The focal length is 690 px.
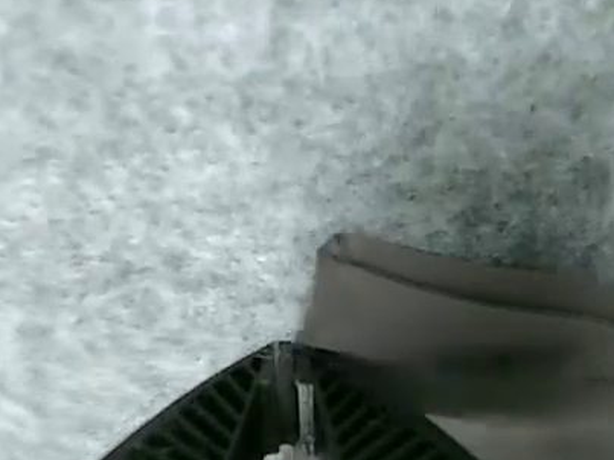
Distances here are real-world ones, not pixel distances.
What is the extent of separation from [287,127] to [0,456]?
9.9cm

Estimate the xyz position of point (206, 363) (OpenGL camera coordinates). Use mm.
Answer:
(-19, -26, -134)

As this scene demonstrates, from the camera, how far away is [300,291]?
123 millimetres

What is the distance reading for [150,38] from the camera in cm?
10.2

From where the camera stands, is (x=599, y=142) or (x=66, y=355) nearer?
(x=599, y=142)

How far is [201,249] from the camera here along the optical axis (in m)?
0.12

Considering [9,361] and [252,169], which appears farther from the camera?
[9,361]

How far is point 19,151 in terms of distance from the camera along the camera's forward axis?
0.368ft

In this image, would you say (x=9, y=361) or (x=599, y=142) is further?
(x=9, y=361)

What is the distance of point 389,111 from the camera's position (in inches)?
4.18

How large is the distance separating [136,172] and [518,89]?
0.201 ft

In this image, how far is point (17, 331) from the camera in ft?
0.43

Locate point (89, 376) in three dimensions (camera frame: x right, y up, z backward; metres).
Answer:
(-0.043, -0.029, -0.137)

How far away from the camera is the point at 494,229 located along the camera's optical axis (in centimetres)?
11.6

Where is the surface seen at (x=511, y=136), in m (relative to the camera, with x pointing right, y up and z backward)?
(0.032, 0.015, -0.107)

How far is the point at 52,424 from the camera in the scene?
14.4cm

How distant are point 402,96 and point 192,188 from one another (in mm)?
37

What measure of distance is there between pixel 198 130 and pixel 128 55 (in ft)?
0.05

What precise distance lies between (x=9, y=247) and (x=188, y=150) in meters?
0.04

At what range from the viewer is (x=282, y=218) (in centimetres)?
11.7

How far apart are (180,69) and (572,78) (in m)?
0.06
